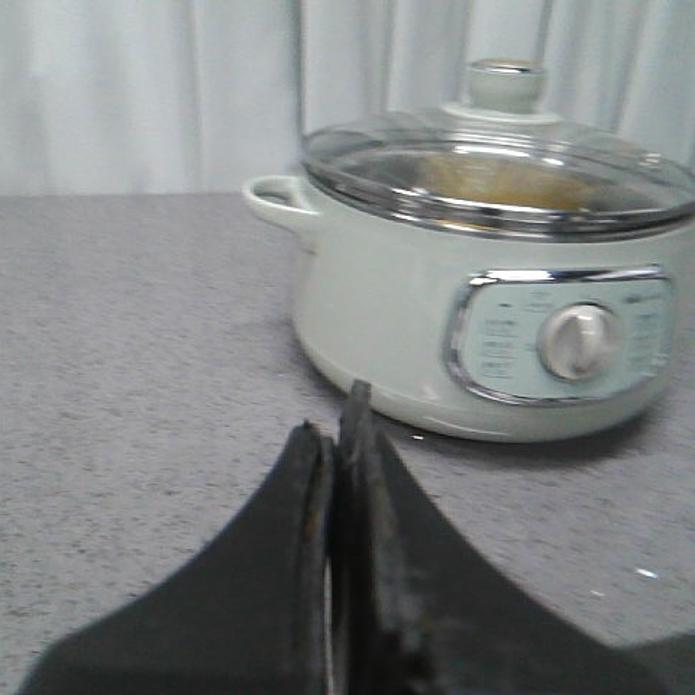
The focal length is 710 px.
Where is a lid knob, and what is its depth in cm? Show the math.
Pixel: (500, 86)
Endpoints: (468, 80), (542, 90)
Size in pixels = √((542 − 468)² + (90 − 80)²) = 75 px
Real size ≈ 4.2 cm
Distance from the camera = focal length × real size ÷ size in pixels = 710 × 4.2 ÷ 75 = 39.8 cm
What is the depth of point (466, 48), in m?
0.823
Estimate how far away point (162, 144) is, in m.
0.781
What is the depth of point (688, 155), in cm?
96.2
